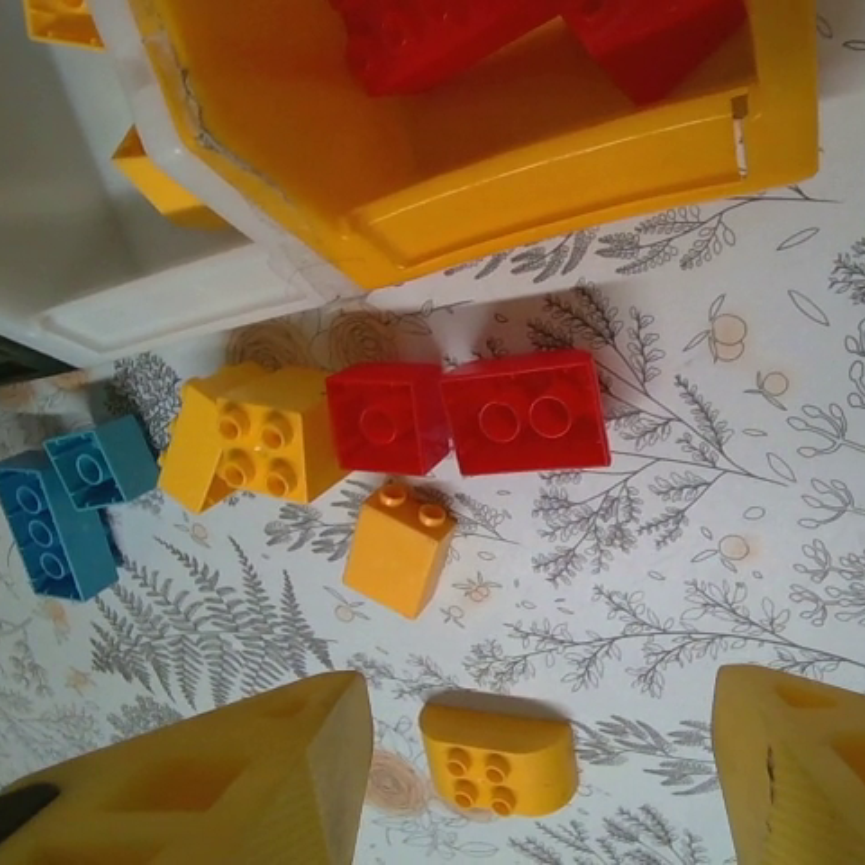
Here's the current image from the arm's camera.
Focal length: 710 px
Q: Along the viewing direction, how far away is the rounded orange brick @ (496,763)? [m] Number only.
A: 0.262
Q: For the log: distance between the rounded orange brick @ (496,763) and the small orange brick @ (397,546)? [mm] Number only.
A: 91
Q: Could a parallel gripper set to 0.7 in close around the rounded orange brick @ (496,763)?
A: No
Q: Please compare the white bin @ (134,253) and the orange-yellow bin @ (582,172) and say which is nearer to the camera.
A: orange-yellow bin
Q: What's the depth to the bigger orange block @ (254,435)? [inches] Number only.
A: 8.6
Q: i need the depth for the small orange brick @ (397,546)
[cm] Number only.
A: 24.6
